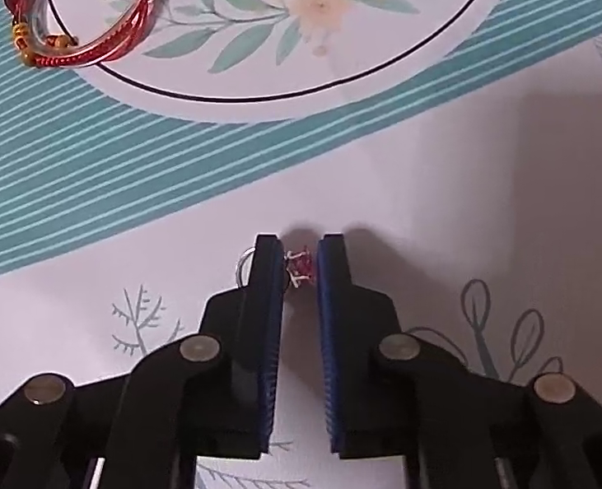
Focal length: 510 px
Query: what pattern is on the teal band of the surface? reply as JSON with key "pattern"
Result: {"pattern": "thin white diagonal stripes"}
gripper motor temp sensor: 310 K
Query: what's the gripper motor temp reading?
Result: 310 K
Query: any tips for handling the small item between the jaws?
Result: Grip it gently and keep the force low so the thin metal band doesn't bend and the setting isn't damaged.
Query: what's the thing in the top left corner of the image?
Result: It's a loop of red strands with yellow and red beads, like a bracelet.
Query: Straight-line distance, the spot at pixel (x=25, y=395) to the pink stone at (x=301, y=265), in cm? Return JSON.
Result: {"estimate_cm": 8.1}
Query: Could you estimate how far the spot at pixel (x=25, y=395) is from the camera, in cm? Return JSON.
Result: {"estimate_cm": 7.3}
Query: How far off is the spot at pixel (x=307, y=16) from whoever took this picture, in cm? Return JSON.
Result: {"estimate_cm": 14.7}
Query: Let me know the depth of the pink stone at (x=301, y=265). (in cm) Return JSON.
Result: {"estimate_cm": 13.6}
